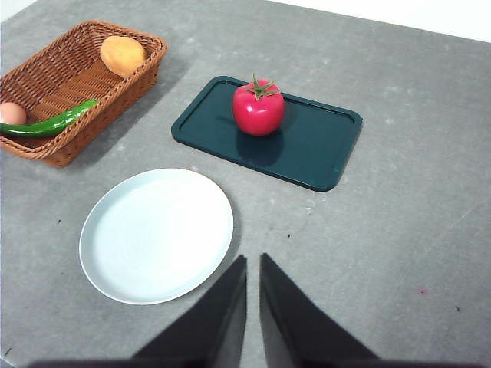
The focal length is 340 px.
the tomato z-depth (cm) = 47.1
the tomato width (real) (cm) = 7.5
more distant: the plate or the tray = tray
